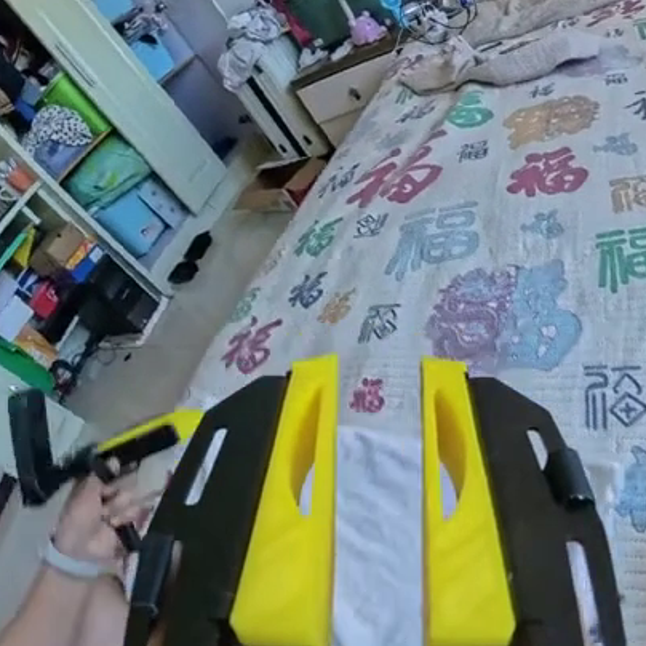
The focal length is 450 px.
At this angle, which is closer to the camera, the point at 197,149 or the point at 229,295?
the point at 229,295

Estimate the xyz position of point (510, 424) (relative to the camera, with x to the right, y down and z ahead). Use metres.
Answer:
(0.040, 0.021, 0.088)

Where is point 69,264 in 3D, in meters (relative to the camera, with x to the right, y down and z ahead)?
(-1.122, -0.275, 1.841)

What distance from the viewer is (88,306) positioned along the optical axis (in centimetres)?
208.2

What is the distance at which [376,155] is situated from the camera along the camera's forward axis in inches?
36.58

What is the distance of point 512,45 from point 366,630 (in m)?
1.103

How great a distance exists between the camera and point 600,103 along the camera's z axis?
643 mm

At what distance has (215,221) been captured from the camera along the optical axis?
240.4 centimetres

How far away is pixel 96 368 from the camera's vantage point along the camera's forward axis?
2207 mm

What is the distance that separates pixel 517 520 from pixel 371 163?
928 millimetres

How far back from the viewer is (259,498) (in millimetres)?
78

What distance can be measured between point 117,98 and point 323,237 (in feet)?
5.886

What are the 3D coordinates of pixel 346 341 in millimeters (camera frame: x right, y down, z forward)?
(30, 24, 592)

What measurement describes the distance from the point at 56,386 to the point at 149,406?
0.916 metres

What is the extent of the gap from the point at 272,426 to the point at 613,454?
351 mm

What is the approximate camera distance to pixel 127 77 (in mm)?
1995

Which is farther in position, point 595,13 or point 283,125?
point 283,125

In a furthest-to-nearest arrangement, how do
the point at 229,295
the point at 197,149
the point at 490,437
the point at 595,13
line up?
the point at 197,149
the point at 229,295
the point at 595,13
the point at 490,437

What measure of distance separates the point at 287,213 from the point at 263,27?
0.810m

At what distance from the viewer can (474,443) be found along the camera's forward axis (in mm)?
84

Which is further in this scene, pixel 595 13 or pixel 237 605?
pixel 595 13

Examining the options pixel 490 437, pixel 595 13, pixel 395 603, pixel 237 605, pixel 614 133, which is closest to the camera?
pixel 237 605

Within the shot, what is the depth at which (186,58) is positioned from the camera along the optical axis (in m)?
2.341
